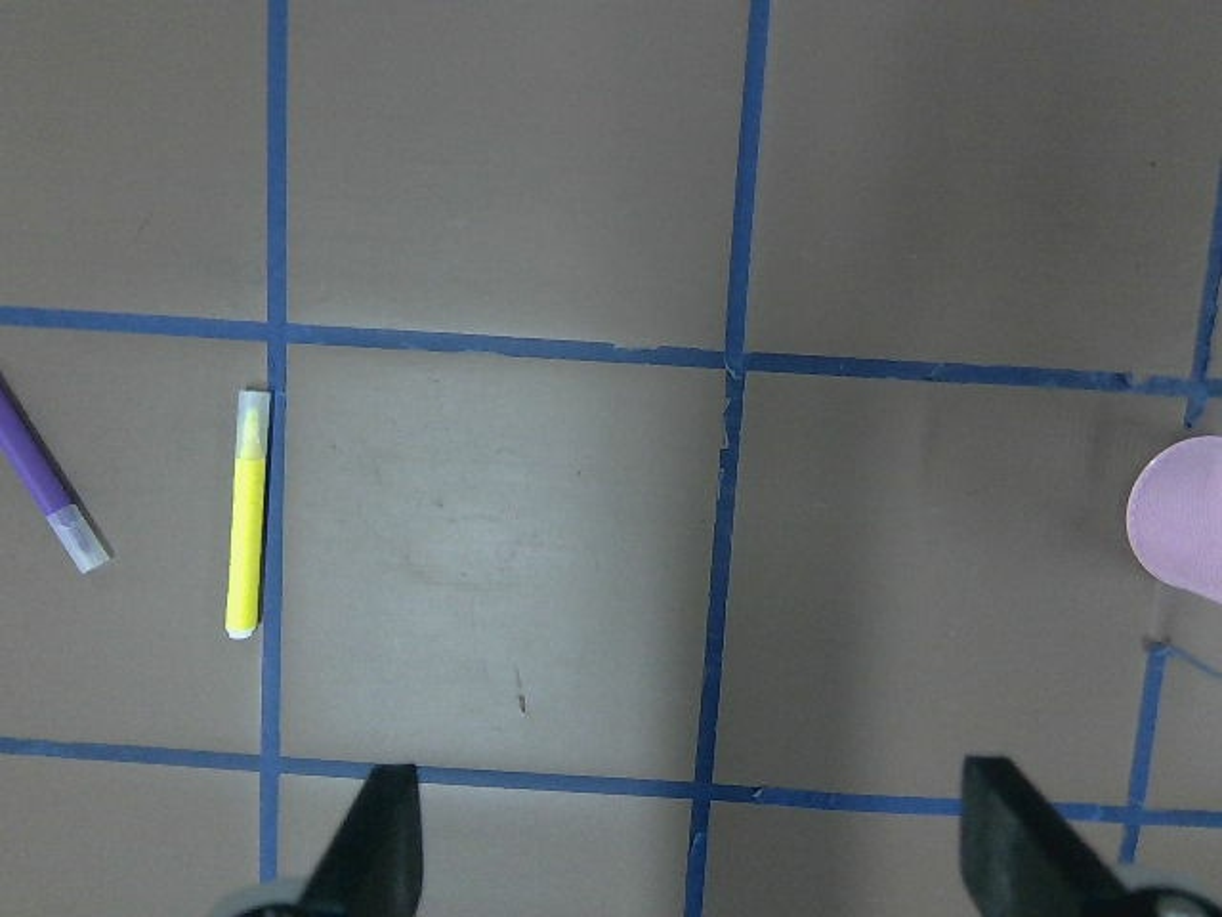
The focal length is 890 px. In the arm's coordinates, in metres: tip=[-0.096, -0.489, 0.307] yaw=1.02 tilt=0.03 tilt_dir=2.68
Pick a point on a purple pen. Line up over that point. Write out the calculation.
Purple pen: pixel (20, 444)
Where the gripper would land: (646, 520)
Gap right in the picture ≈ -0.327 m
Gap up in the picture ≈ 0.047 m
Picture right, in the arm's axes = (cos(yaw), sin(yaw)) = (cos(1.02), sin(1.02)) = (0.523, 0.852)
Picture up, in the arm's axes = (-sin(yaw), cos(yaw)) = (-0.852, 0.523)
Move = gap right · picture right + gap up · picture up = -0.327 · (0.523, 0.852) + 0.047 · (-0.852, 0.523) = (-0.211, -0.254) m
Goal = tip + move = (-0.096, -0.489) + (-0.211, -0.254) = (-0.307, -0.743) m
Length of the move = √((-0.211)² + (-0.254)²) = 0.330 m
Lined up to begin with (within 0.02 m)? 0.330 ≥ 0.02, so no
